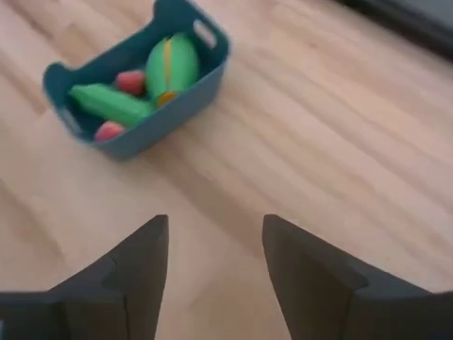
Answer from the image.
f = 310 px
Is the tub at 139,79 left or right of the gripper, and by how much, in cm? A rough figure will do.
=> 6 cm to the left
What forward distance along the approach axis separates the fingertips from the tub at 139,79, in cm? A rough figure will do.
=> 23 cm
